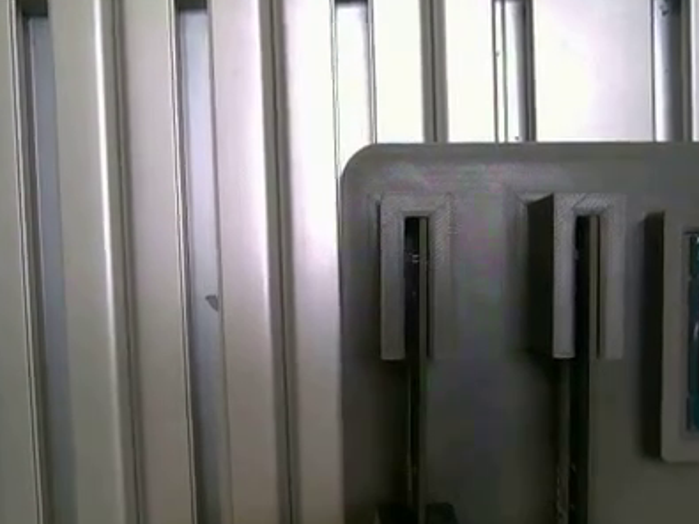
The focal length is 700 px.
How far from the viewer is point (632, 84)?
0.577 feet

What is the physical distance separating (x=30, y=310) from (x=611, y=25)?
164 millimetres

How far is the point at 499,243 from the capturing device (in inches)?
6.59

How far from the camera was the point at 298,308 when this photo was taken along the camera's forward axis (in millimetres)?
176

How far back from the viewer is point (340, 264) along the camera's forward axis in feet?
0.567

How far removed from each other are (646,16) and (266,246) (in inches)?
4.39

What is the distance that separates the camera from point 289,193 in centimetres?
17.8

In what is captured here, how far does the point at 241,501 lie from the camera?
0.175 meters

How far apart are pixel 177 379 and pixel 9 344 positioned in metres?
0.044

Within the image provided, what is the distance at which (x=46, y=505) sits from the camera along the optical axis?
0.178 metres

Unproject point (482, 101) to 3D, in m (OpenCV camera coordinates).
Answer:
(0.033, -0.040, 0.177)

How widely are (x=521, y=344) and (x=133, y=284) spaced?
9.8 cm

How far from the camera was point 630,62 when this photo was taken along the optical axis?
176 millimetres

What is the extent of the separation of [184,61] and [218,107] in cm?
1.5

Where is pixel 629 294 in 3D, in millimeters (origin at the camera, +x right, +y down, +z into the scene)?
(67, 8, 165)

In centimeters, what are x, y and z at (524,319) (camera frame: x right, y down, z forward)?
(4.2, 1.4, 16.7)

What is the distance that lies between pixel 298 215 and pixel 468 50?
0.194 ft

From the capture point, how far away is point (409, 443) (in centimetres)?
16.6
